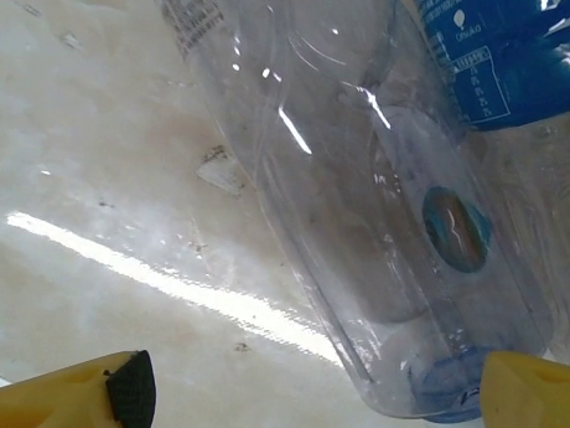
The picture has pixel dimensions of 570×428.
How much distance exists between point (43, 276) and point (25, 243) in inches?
0.50

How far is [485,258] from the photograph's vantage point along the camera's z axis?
13.1 cm

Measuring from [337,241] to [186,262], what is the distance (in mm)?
62

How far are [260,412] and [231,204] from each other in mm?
74

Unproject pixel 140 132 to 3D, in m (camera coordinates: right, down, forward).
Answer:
(-0.047, -0.027, 0.161)

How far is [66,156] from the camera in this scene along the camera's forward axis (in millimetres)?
166

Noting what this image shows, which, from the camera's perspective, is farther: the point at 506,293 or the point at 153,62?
the point at 153,62

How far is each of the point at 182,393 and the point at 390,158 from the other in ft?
0.371

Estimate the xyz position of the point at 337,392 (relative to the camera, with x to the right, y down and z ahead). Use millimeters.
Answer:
(18, 61, 169)

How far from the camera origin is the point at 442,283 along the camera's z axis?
0.127 metres

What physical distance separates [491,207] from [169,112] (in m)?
0.104

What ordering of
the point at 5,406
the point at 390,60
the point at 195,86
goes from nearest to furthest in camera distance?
the point at 5,406
the point at 390,60
the point at 195,86

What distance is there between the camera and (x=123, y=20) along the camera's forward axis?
156 mm

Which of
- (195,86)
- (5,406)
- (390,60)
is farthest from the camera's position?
(195,86)

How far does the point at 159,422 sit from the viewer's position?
0.589ft

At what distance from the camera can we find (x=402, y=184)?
0.125 metres

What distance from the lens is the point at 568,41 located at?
3.41 inches

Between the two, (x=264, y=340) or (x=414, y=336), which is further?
(x=264, y=340)

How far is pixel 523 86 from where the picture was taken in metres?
0.095

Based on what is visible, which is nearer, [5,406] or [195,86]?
[5,406]

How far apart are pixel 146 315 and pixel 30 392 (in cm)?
9.7

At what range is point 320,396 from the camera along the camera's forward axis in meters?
0.170

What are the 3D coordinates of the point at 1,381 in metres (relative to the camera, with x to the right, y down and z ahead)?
(-0.103, 0.061, 0.185)
